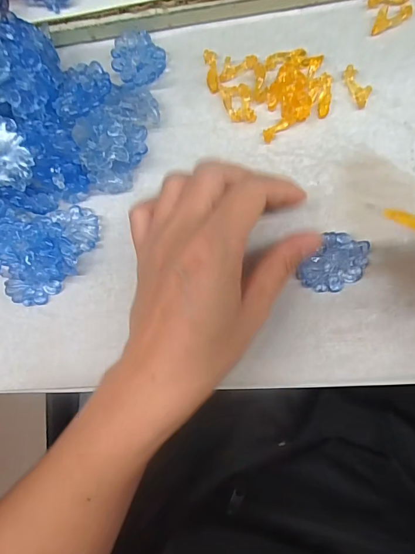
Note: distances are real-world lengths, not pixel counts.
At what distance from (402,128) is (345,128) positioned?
0.030 meters

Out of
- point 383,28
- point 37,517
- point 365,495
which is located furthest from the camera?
point 365,495

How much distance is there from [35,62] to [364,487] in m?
0.336

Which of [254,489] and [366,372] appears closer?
[366,372]

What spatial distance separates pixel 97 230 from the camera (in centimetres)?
23.4

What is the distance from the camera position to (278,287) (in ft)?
0.610

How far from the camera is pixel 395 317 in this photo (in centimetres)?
20.9

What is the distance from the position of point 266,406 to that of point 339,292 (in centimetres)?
14.8

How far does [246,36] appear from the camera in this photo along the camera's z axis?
23.2 centimetres

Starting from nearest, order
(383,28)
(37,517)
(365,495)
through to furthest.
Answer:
(37,517) < (383,28) < (365,495)

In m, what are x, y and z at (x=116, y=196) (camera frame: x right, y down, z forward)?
(-0.055, -0.049, 0.234)

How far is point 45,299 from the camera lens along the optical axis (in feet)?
0.778

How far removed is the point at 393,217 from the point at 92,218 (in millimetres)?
164

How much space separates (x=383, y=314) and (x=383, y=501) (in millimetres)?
143

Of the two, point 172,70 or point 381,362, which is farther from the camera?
point 172,70

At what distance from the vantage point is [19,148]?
8.01 inches

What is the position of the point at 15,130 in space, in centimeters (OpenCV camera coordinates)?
(-10.2, -7.8, 20.5)

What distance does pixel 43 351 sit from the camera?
0.772 feet

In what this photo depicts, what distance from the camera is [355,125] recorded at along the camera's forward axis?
219mm

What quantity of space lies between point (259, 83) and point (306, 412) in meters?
0.246

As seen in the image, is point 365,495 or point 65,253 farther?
point 365,495

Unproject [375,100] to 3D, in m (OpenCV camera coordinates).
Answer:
(0.095, -0.100, 0.219)

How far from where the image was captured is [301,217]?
220 mm
